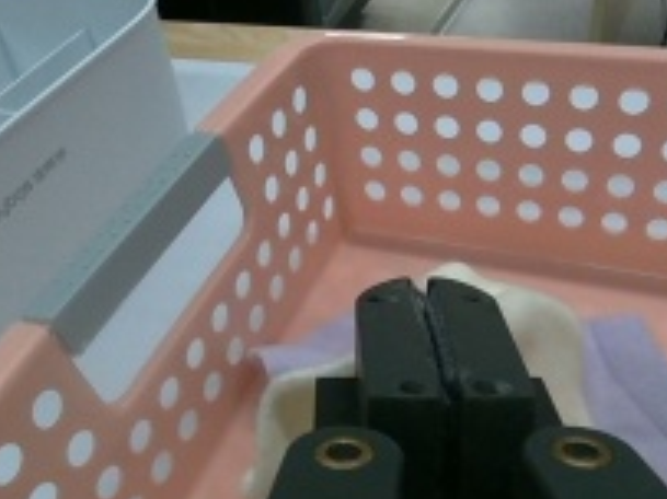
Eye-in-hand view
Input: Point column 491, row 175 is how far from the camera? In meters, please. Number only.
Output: 0.255
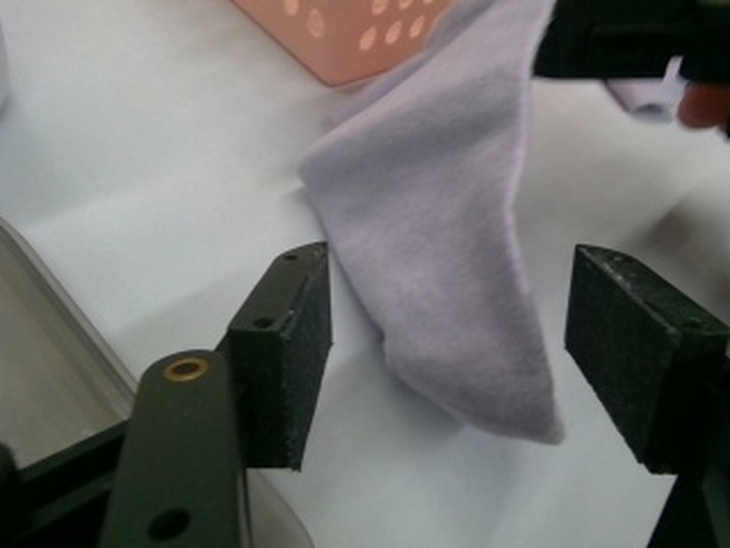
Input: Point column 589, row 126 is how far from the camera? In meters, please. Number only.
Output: 0.248
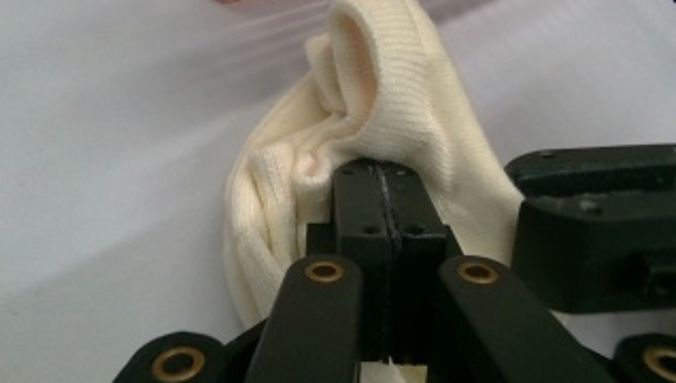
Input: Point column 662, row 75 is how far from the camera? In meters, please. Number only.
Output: 0.269
